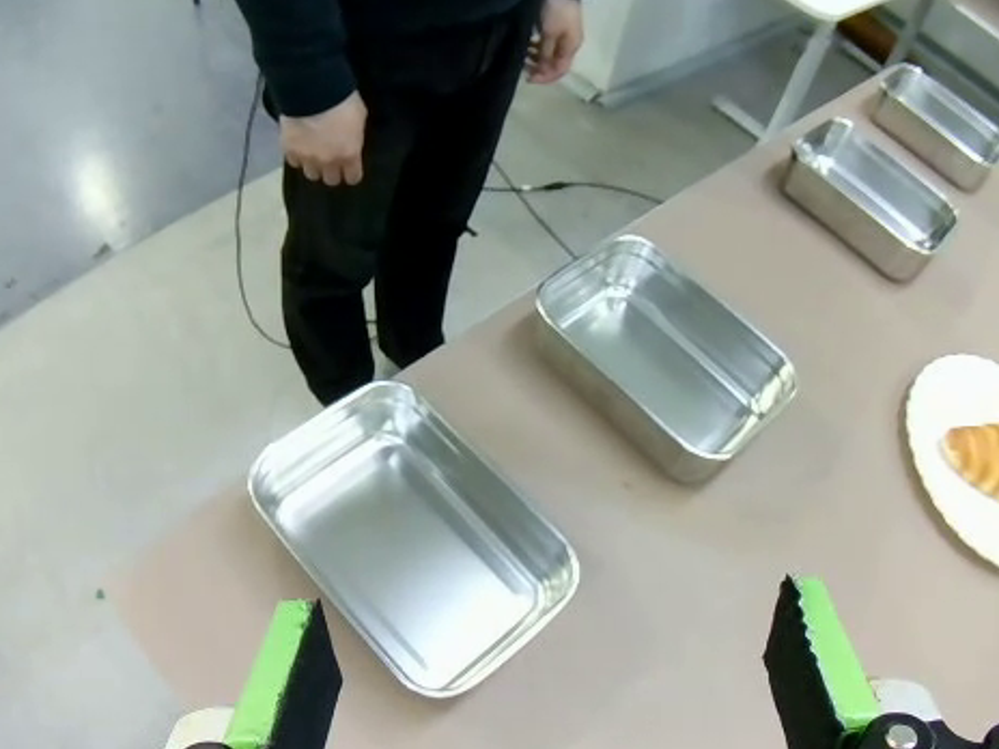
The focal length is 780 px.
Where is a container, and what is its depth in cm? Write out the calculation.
Position in the image: (687, 379)
Edge pixels: (567, 268), (751, 437)
Span in pixels = sqrt((751 - 567)^2 + (437 - 268)^2) = 250 px
Actual span: about 18.8 cm
Depth = focal length * actual span / span in pixels = 780 * 18.8 / 250 = 58.7 cm
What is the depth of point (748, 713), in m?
0.463
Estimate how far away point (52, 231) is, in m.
1.727
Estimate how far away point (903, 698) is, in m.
0.101
